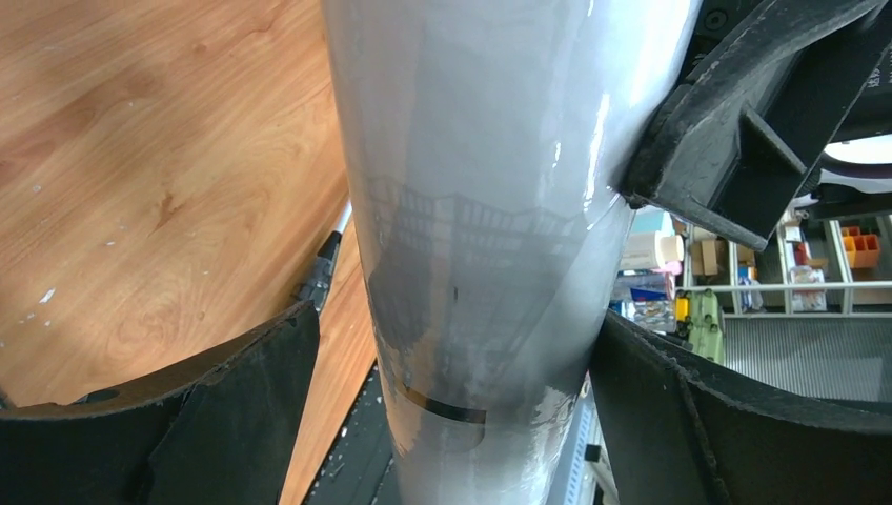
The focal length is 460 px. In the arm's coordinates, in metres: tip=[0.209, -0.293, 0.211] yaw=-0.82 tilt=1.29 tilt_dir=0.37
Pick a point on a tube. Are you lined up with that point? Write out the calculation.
Tube: pixel (500, 94)
Spot straight below the gripper: (178, 326)
Gap right in the image ≈ -0.070 m, ignoring height (the point only appears right of the landing spot because of the viewpoint)
Gap up in the image ≈ 0.020 m
Image right, in the arm's axes = (cos(yaw), sin(yaw)) = (cos(-0.82), sin(-0.82)) = (0.682, -0.731)
Image up, in the arm's axes = (-sin(yaw), cos(yaw)) = (0.731, 0.682)
Move = gap right * image right + gap up * image up = -0.070 * (0.682, -0.731) + 0.020 * (0.731, 0.682) = (-0.033, 0.065) m
New position = tip + move = (0.209, -0.293) + (-0.033, 0.065) = (0.176, -0.228) m
Length of the move = sqrt((-0.033)^2 + 0.065^2) = 0.073 m
Lined up (within 0.02 m)? 0.073 >= 0.02, so no
